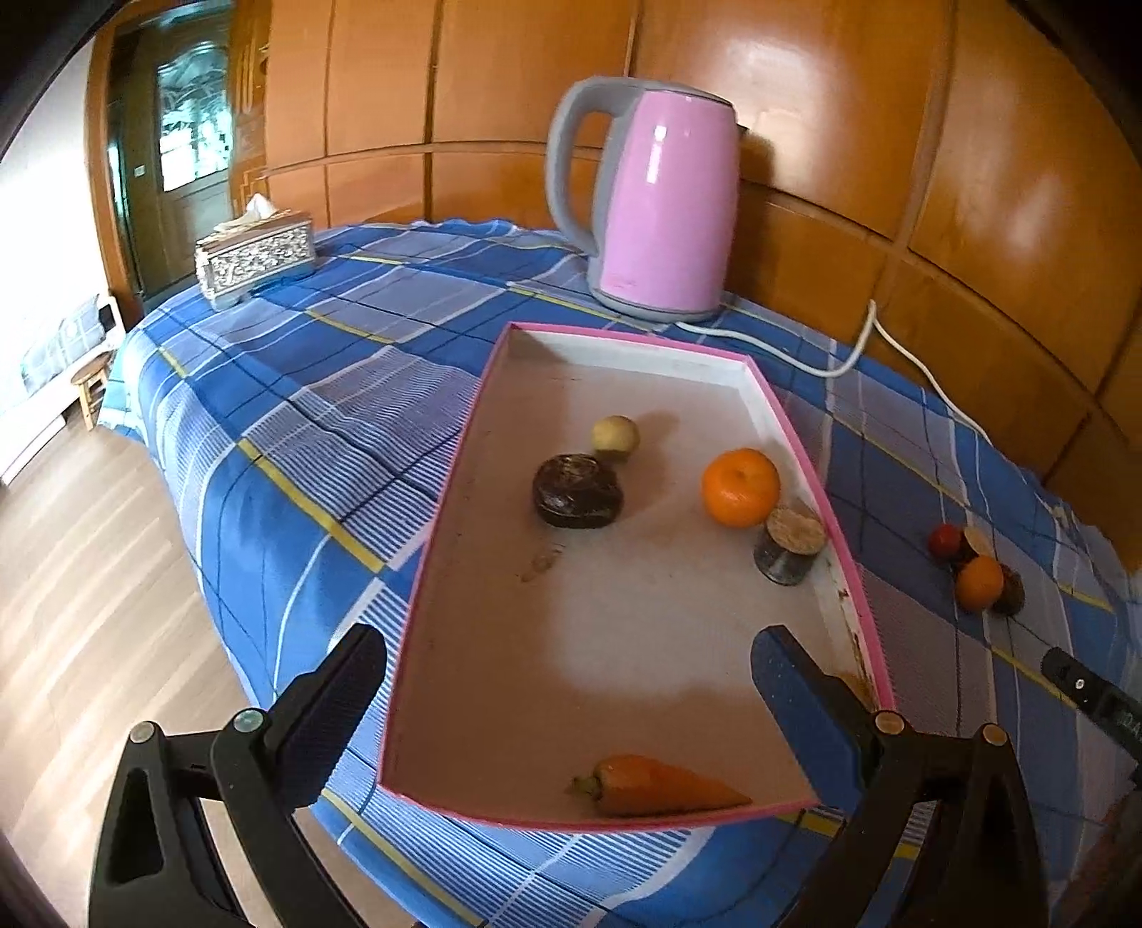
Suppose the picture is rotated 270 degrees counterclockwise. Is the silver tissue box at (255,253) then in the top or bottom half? top
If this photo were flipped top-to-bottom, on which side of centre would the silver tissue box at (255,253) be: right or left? left
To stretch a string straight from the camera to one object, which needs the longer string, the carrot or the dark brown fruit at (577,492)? the dark brown fruit
